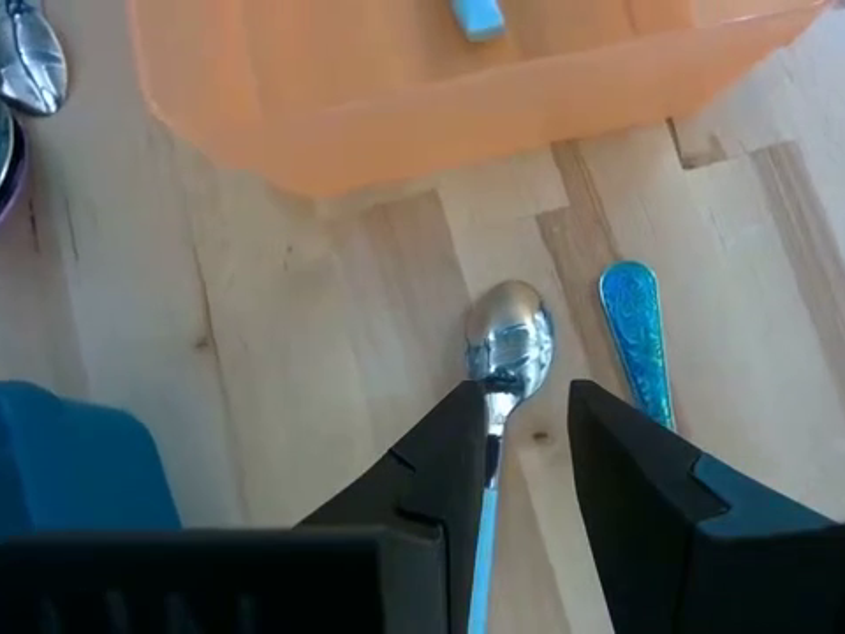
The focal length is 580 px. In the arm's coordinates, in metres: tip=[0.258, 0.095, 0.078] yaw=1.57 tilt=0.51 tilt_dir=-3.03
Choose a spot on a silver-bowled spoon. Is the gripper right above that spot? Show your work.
Silver-bowled spoon: at (13, 37)
Spot straight below the gripper: (533, 406)
Gap right in the image ≈ -0.188 m
Gap up in the image ≈ 0.132 m
Image right, in the arm's axes = (cos(yaw), sin(yaw)) = (cos(1.57), sin(1.57)) = (0.001, 1.000)
Image up, in the arm's axes = (-sin(yaw), cos(yaw)) = (-1.000, 0.001)
Move = gap right × image right + gap up × image up = -0.188 × (0.001, 1.000) + 0.132 × (-1.000, 0.001) = (-0.132, -0.188) m
Goal = tip + move = (0.258, 0.095) + (-0.132, -0.188) = (0.126, -0.093) m
Length of the move = √((-0.132)² + (-0.188)²) = 0.230 m
Lined up (within 0.02 m)? 0.230 ≥ 0.02, so no
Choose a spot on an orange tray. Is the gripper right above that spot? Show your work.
Orange tray: at (426, 94)
Spot straight below the gripper: (533, 406)
Gap right in the image ≈ -0.026 m
Gap up in the image ≈ 0.076 m
Image right, in the arm's axes = (cos(yaw), sin(yaw)) = (cos(1.57), sin(1.57)) = (0.001, 1.000)
Image up, in the arm's axes = (-sin(yaw), cos(yaw)) = (-1.000, 0.001)
Move = gap right × image right + gap up × image up = -0.026 × (0.001, 1.000) + 0.076 × (-1.000, 0.001) = (-0.076, -0.026) m
Goal = tip + move = (0.258, 0.095) + (-0.076, -0.026) = (0.182, 0.069) m
Length of the move = √((-0.076)² + (-0.026)²) = 0.080 m
Lined up (within 0.02 m)? 0.080 ≥ 0.02, so no
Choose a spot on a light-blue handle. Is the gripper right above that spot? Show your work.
Light-blue handle: at (631, 289)
Spot straight below the gripper: (533, 406)
Gap right in the image ≈ 0.034 m
Gap up in the image ≈ 0.040 m
Image right, in the arm's axes = (cos(yaw), sin(yaw)) = (cos(1.57), sin(1.57)) = (0.001, 1.000)
Image up, in the arm's axes = (-sin(yaw), cos(yaw)) = (-1.000, 0.001)
Move = gap right × image right + gap up × image up = 0.034 × (0.001, 1.000) + 0.040 × (-1.000, 0.001) = (-0.040, 0.034) m
Goal = tip + move = (0.258, 0.095) + (-0.040, 0.034) = (0.218, 0.129) m
Length of the move = √((-0.040)² + 0.034²) = 0.052 m
Lined up (within 0.02 m)? 0.052 ≥ 0.02, so no
